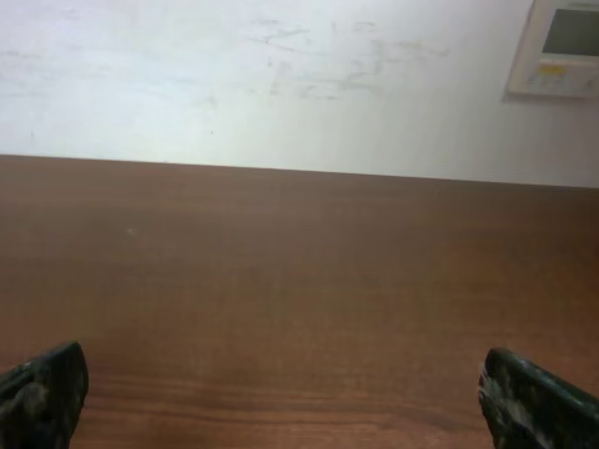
The range from the camera to the pale wall @ (205, 75) is 555 millimetres.
Given point (211, 258) and the small white panel @ (590, 49), the farther one from the lens is the small white panel @ (590, 49).
The depth of point (186, 238) is 444 millimetres.
